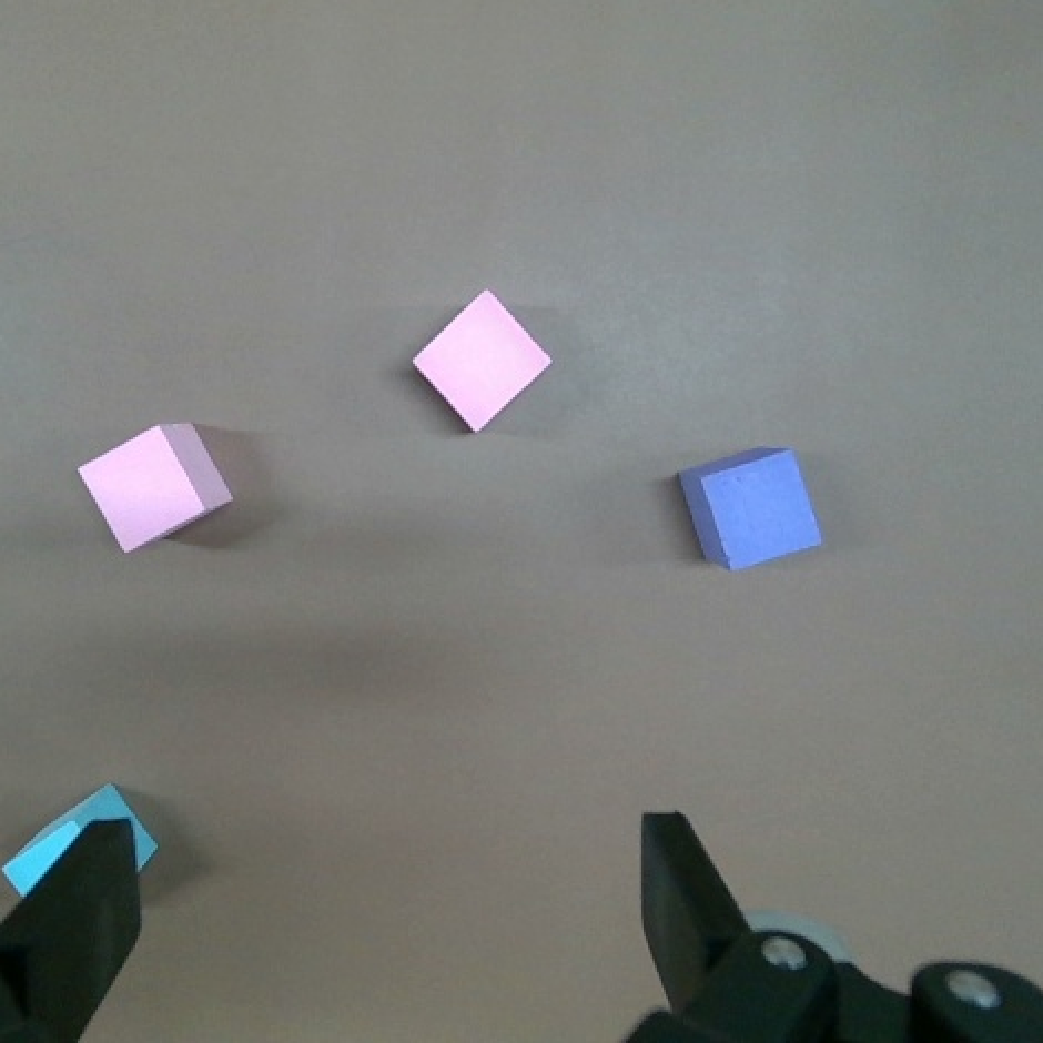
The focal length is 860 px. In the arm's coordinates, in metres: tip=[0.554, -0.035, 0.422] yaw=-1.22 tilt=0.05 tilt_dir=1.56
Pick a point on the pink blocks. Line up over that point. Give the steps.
Pink blocks: pixel (154, 489)
Going straight down, the gripper lands at: (459, 542)
Offset right in the image ≈ -0.184 m
Offset up in the image ≈ 0.042 m
Image right, in the arm's axes = (cos(yaw), sin(yaw)) = (cos(-1.22), sin(-1.22)) = (0.344, -0.939)
Image up, in the arm's axes = (-sin(yaw), cos(yaw)) = (0.939, 0.344)
Move = offset right · image right + offset up · image up = -0.184 · (0.344, -0.939) + 0.042 · (0.939, 0.344) = (-0.024, 0.187) m
New position = tip + move = (0.554, -0.035) + (-0.024, 0.187) = (0.530, 0.152) m
Distance to move = √((-0.024)² + 0.187²) = 0.189 m
Lined up before the move (within 0.02 m)? 0.189 ≥ 0.02, so no
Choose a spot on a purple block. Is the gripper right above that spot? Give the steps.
Purple block: pixel (753, 507)
Going straight down, the gripper lands at: (459, 542)
Offset right in the image ≈ 0.178 m
Offset up in the image ≈ 0.027 m
Image right, in the arm's axes = (cos(yaw), sin(yaw)) = (cos(-1.22), sin(-1.22)) = (0.344, -0.939)
Image up, in the arm's axes = (-sin(yaw), cos(yaw)) = (0.939, 0.344)
Move = offset right · image right + offset up · image up = 0.178 · (0.344, -0.939) + 0.027 · (0.939, 0.344) = (0.087, -0.158) m
New position = tip + move = (0.554, -0.035) + (0.087, -0.158) = (0.641, -0.193) m
Distance to move = √(0.087² + (-0.158)²) = 0.180 m
Lined up (within 0.02 m)? 0.180 ≥ 0.02, so no
